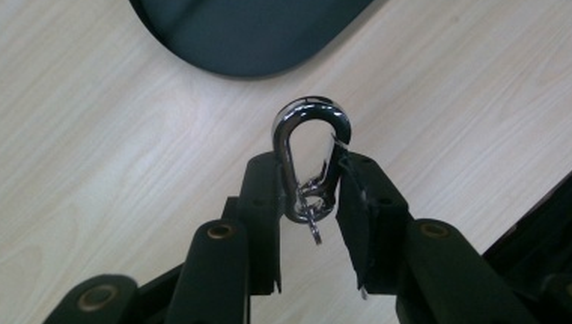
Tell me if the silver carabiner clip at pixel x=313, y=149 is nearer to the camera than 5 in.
no
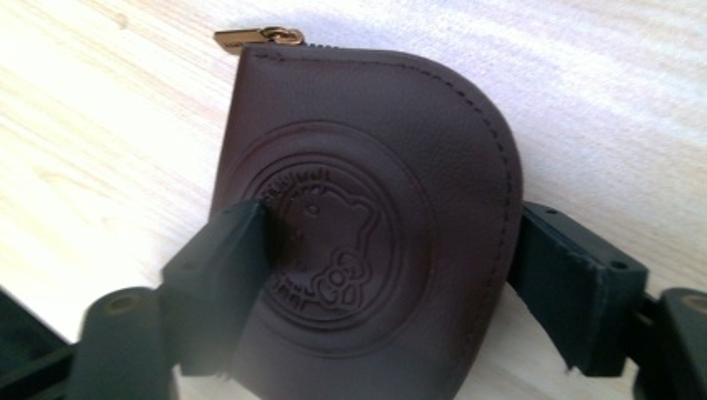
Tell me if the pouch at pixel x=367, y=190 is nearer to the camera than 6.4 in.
yes
